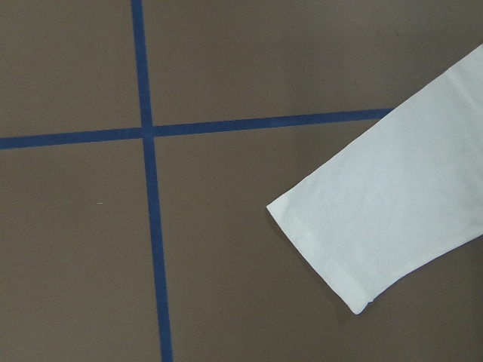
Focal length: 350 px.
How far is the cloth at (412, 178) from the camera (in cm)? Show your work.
Physical span: about 14.8 cm
Edge pixels: (373, 126), (462, 244)
Apparent span = sqrt((462 - 373)^2 + (244 - 126)^2) = 148 px
Distance from the camera = focal length * physical span / apparent span = 350 * 14.8 / 148 = 35.0 cm
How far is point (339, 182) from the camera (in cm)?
33.6
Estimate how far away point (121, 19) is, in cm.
31.9
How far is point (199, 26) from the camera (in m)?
0.328
